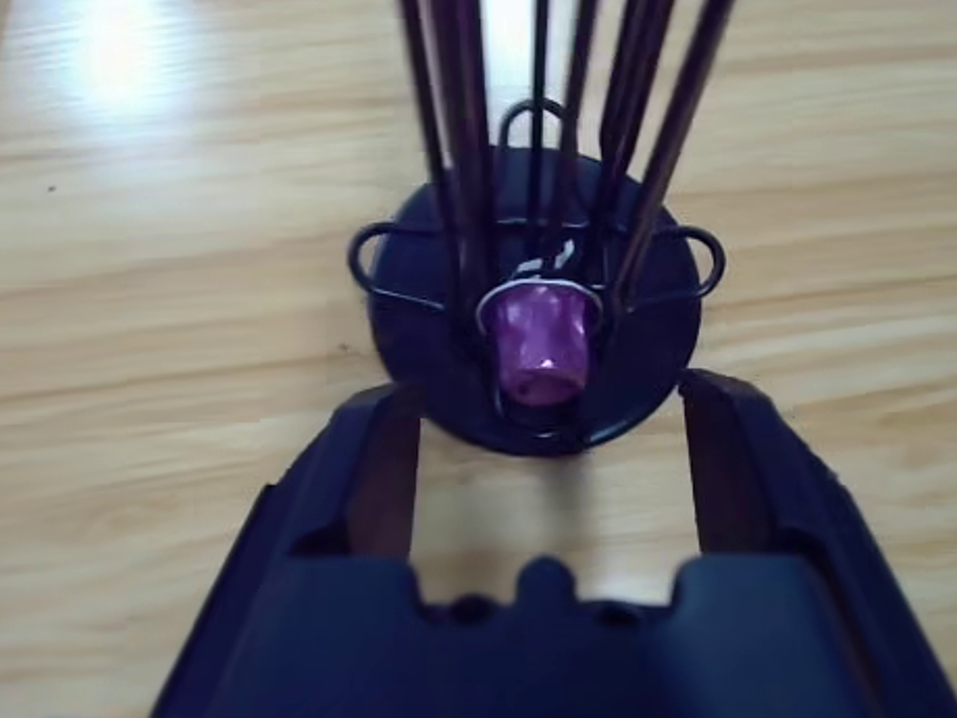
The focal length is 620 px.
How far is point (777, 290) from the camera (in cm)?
22.2
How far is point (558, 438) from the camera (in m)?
0.20
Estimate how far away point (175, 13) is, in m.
0.24
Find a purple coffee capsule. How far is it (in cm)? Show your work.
Pixel: (537, 323)
Endpoints: (538, 279), (538, 406)
Apparent size = 406 - 279 = 127 px
True size: about 3.6 cm
Distance = focal length * true size / apparent size = 620 * 3.6 / 127 = 17.6 cm
